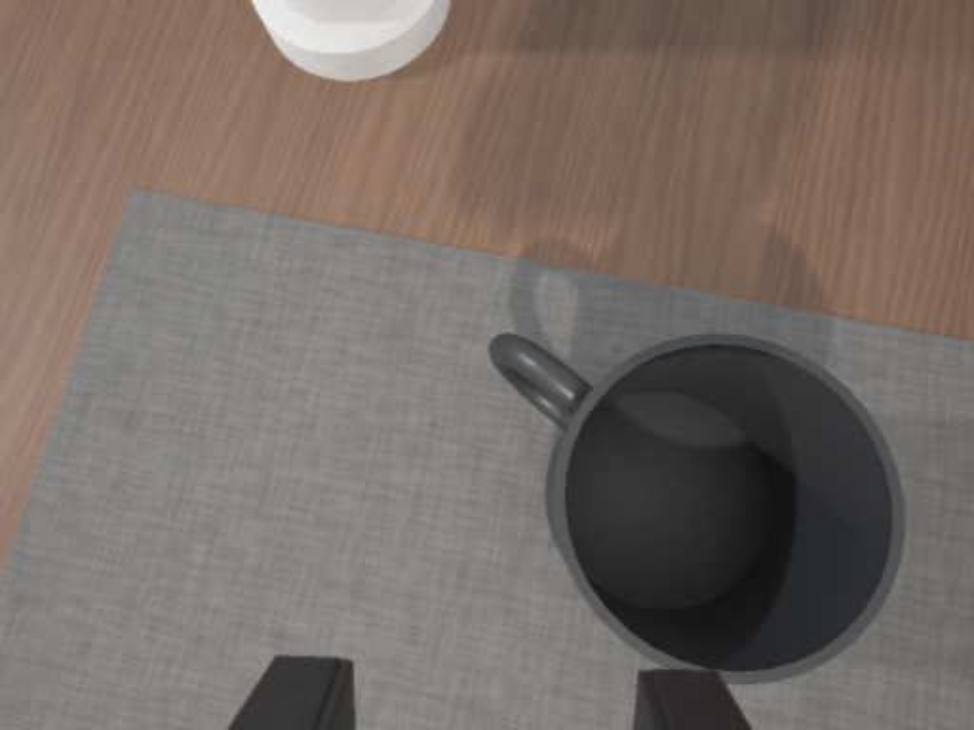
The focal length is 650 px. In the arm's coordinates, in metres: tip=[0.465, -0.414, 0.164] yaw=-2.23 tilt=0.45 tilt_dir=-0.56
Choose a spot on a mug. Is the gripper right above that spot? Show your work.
Mug: pixel (718, 500)
Spot straight below the gripper: (516, 566)
Offset right in the image: about 0.076 m
Offset up in the image: about 0.027 m
Image right, in the arm's axes = (cos(yaw), sin(yaw)) = (cos(-2.23), sin(-2.23)) = (-0.612, -0.790)
Image up, in the arm's axes = (-sin(yaw), cos(yaw)) = (0.790, -0.612)
Move = offset right * image right + offset up * image up = 0.076 * (-0.612, -0.790) + 0.027 * (0.790, -0.612) = (-0.025, -0.077) m
Goal = tip + move = (0.465, -0.414) + (-0.025, -0.077) = (0.440, -0.491) m
Distance to move = sqrt((-0.025)^2 + (-0.077)^2) = 0.081 m
Lined up (within 0.02 m)? 0.081 >= 0.02, so no
